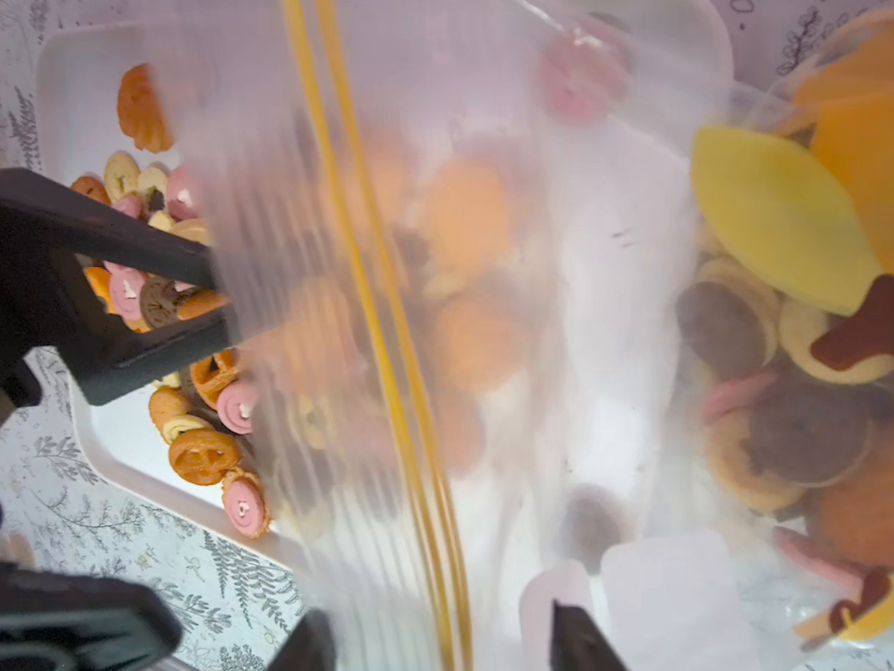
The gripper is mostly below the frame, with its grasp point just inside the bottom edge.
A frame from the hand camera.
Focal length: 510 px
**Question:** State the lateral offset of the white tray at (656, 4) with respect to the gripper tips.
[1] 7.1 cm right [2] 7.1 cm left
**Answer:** 1

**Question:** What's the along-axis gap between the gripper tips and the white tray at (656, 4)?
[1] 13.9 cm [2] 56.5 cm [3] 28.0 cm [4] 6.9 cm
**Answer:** 1

